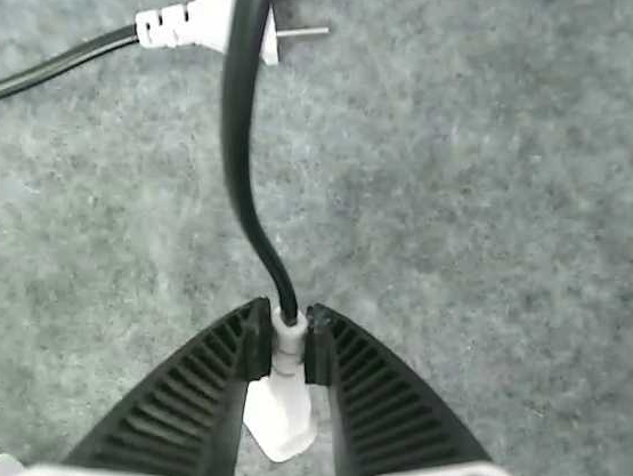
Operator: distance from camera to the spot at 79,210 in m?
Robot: approximately 0.164m
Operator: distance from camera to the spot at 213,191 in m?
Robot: approximately 0.158m
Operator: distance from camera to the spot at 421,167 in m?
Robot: approximately 0.154m
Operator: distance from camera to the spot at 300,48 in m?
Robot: approximately 0.154m
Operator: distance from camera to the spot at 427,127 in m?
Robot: approximately 0.153m
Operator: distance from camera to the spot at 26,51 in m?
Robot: approximately 0.161m
